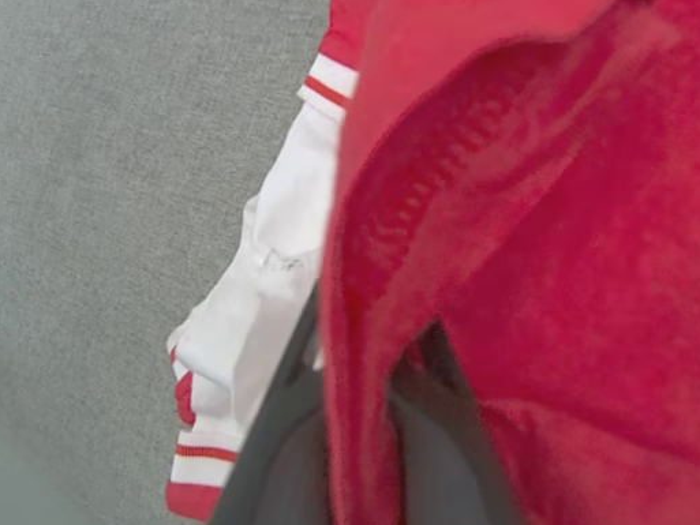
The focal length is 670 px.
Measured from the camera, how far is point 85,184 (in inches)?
11.96

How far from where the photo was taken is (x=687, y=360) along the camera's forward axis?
14.6cm

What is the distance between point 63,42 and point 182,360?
211 mm

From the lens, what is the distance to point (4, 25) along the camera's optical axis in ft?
1.26

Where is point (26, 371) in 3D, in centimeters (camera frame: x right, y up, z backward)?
(-15.0, -5.1, -31.3)

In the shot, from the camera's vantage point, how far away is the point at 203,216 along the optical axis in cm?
25.6

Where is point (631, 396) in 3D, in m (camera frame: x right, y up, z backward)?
(0.062, -0.029, -0.150)

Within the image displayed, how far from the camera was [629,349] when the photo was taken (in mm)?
149

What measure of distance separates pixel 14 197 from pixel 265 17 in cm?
17.2

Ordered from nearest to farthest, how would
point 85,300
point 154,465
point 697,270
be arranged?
point 697,270
point 154,465
point 85,300

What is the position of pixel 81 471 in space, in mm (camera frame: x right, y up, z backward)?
(-112, -87, -282)

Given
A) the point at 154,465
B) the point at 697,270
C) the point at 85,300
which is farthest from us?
the point at 85,300

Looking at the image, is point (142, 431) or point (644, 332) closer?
point (644, 332)

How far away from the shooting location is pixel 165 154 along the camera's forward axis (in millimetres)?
275

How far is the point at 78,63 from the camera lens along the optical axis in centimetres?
32.8

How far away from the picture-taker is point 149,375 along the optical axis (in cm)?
26.1

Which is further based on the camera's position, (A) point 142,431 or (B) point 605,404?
(A) point 142,431

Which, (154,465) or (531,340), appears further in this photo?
(154,465)

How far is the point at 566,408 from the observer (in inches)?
6.04

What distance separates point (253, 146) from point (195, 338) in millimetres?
76

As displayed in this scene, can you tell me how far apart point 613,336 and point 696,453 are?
0.03 m

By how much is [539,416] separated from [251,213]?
11.3 cm

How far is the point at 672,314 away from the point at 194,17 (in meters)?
0.23
